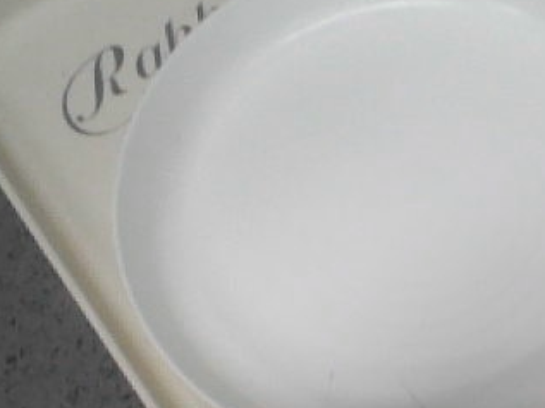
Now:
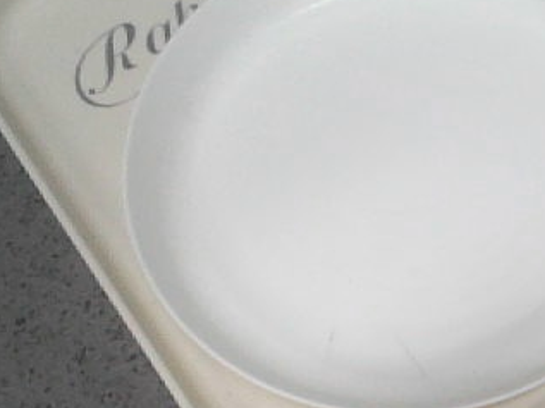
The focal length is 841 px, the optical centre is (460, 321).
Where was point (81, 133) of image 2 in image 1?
[71, 161]
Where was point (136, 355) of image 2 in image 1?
[130, 395]
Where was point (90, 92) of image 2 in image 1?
[78, 119]
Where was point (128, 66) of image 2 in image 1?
[117, 92]
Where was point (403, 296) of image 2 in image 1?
[403, 332]
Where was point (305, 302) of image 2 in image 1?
[303, 338]
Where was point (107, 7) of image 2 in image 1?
[95, 30]
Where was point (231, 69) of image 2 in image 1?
[224, 93]
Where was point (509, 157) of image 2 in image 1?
[512, 184]
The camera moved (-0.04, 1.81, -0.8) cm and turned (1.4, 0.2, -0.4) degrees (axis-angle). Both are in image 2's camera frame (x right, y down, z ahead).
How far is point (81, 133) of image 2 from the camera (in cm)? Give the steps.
In image 1: (71, 161)
Lens distortion: small
Corrected for the turn = (71, 161) rotated by (-1.4, -0.2, 0.4) degrees = (70, 179)
Shift in y = 179 − 133 = 46 px
Pixels from centre = 179 − 321 = -142 px
Depth = (focal length × move down − pixels from centre × move ahead) ÷ shift = (841 × 1.81 − (-142) × (-0.8)) ÷ 46 = (1522.21 − 113.6) ÷ 46 = 1408.61 ÷ 46 = 30.6 cm
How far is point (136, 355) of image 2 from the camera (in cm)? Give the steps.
In image 1: (130, 395)
Lens distortion: small
Corrected for the turn = (130, 395) rotated by (-1.4, -0.2, 0.4) degrees = (125, 414)
Shift in y = 414 − 355 = 59 px
Pixels from centre = 414 − 321 = 93 px
Depth = (focal length × move down − pixels from centre × move ahead) ÷ shift = (841 × 1.81 − 93 × (-0.8)) ÷ 59 = (1522.21 − (-74.4)) ÷ 59 = 1596.61 ÷ 59 = 27.1 cm
